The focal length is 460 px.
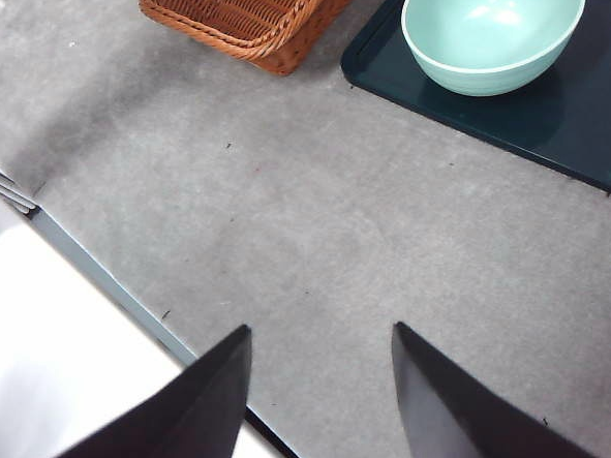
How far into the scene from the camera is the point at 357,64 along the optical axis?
41.3 centimetres

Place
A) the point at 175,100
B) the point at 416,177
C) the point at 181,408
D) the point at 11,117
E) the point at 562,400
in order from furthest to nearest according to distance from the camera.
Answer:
the point at 11,117 → the point at 175,100 → the point at 416,177 → the point at 562,400 → the point at 181,408

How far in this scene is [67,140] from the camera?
19.91 inches

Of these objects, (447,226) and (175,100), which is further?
(175,100)

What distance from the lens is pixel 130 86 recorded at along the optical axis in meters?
0.51

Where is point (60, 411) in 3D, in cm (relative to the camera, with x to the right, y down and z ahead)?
(-19.0, 14.2, 37.0)

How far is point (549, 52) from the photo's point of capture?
28.8 centimetres

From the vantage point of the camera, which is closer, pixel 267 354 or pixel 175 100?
pixel 267 354

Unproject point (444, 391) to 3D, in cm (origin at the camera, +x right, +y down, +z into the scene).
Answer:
(2.5, 3.0, 8.5)

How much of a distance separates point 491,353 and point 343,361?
94mm

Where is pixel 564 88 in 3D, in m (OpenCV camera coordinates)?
(0.190, -0.103, 0.337)

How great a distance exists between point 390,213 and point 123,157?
10.92 inches

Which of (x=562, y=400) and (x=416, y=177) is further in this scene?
(x=416, y=177)

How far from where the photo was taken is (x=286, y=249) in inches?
14.25

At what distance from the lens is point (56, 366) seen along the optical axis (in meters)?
0.39

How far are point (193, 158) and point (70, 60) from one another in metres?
0.26

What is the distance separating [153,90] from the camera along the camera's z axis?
49.4 centimetres

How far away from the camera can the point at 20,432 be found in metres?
0.38

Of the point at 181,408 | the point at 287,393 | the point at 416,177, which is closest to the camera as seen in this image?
the point at 181,408

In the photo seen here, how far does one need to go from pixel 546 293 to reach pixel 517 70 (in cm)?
14.3

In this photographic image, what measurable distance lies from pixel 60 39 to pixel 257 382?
0.51 meters

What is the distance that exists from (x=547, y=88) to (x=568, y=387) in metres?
0.21

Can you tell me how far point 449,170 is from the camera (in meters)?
0.34
